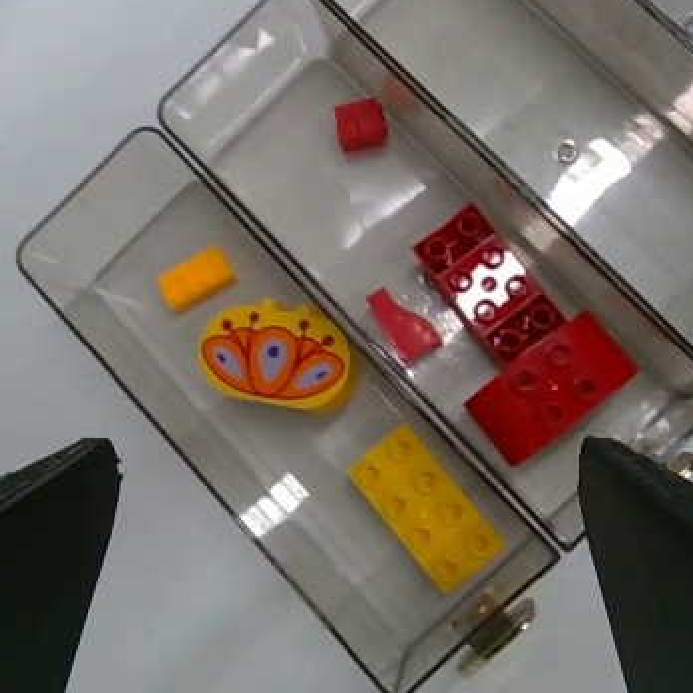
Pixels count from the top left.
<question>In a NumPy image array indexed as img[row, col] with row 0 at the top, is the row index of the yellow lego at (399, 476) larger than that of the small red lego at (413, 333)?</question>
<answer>yes</answer>
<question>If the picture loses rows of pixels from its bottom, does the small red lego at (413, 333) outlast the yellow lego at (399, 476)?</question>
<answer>yes</answer>
